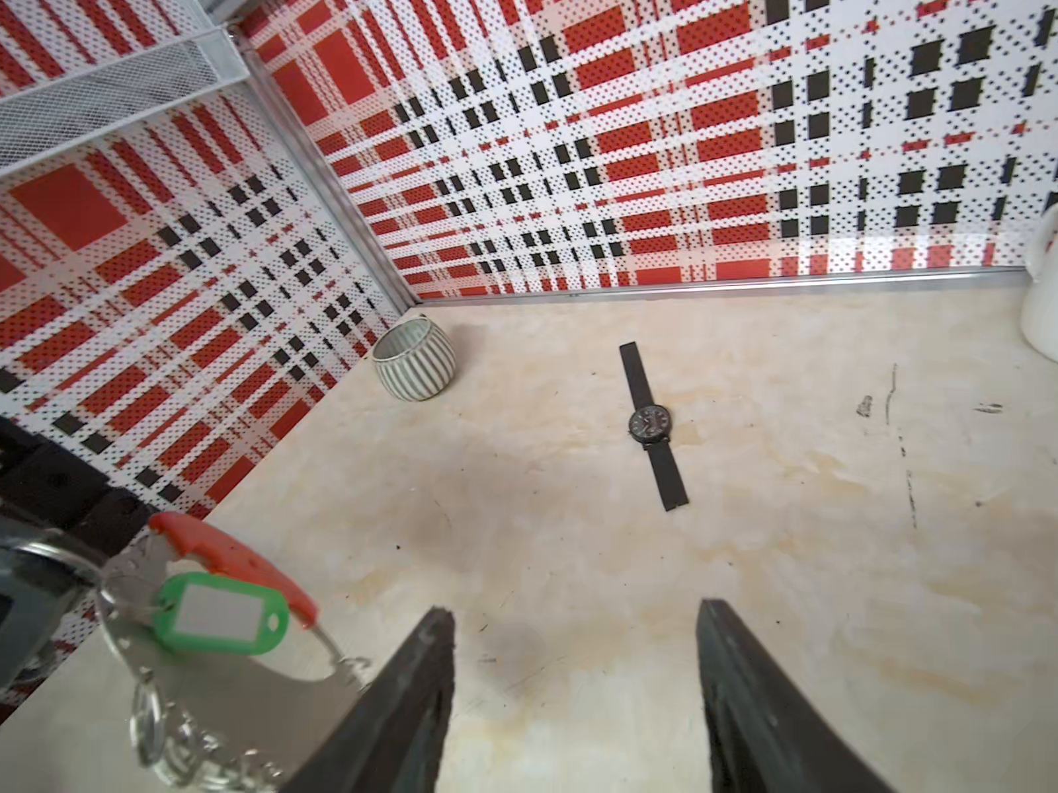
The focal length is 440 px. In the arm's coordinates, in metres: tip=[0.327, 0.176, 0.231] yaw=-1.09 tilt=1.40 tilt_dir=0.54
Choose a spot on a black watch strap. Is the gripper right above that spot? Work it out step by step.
Black watch strap: at (662, 455)
Going straight down, the gripper lands: below the picture
Offset right in the picture ~ 0.013 m
Offset up in the picture ~ 0.240 m
Picture right, in the arm's axes = (cos(yaw), sin(yaw)) = (cos(-1.09), sin(-1.09)) = (0.462, -0.887)
Picture up, in the arm's axes = (-sin(yaw), cos(yaw)) = (0.887, 0.462)
Move = offset right * picture right + offset up * picture up = 0.013 * (0.462, -0.887) + 0.240 * (0.887, 0.462) = (0.219, 0.099) m
New position = tip + move = (0.327, 0.176) + (0.219, 0.099) = (0.546, 0.275) m
Distance to move = sqrt(0.219**2 + 0.099**2) = 0.240 m
Lined up (within 0.02 m)? 0.240 >= 0.02, so no
